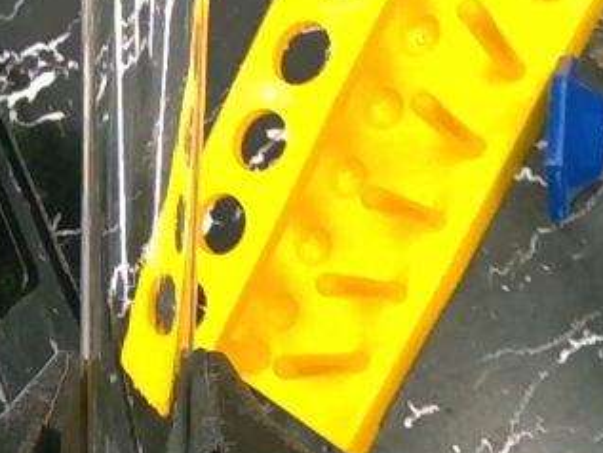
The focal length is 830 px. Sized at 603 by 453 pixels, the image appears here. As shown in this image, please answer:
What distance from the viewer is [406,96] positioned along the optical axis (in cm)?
34.6

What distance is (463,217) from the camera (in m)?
0.330

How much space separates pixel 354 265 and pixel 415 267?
0.025 metres

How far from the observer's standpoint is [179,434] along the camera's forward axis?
0.406 ft

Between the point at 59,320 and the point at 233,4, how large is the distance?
0.187m

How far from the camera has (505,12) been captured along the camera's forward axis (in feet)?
1.092

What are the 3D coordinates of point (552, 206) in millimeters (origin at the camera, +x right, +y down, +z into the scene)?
(84, -6, 298)

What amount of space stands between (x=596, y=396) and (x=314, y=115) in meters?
0.148

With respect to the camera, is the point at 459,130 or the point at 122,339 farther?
the point at 459,130

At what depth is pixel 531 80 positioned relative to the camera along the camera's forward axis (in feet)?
1.067

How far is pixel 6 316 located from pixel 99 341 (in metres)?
0.359

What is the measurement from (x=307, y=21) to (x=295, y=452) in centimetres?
21.1

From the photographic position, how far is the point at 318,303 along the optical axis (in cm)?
35.0

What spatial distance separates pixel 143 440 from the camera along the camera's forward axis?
12.2cm

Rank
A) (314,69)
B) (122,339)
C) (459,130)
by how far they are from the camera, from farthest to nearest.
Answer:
(314,69) > (459,130) > (122,339)

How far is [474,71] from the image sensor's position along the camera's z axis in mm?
335

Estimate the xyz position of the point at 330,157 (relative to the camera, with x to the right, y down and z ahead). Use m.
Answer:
(0.010, -0.029, 0.357)

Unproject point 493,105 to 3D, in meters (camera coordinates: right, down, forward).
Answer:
(0.071, -0.045, 0.330)

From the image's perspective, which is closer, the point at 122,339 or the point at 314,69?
the point at 122,339

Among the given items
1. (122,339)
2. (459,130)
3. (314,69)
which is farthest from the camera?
(314,69)

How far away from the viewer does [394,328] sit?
1.103 feet
